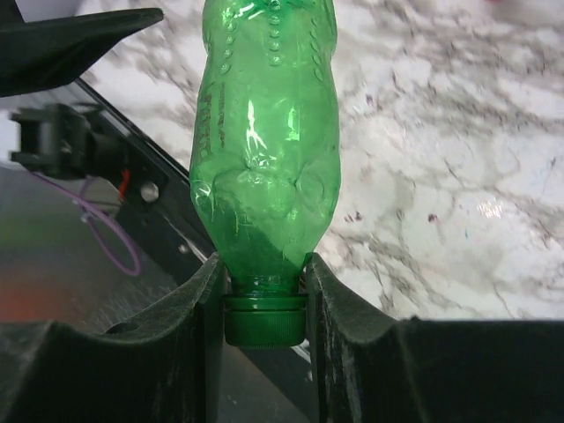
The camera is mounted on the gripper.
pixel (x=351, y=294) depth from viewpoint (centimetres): 9.6
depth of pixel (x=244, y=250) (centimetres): 11.9
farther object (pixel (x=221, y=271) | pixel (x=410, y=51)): pixel (x=410, y=51)
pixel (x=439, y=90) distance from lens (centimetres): 36.9
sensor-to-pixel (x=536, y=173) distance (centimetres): 33.4
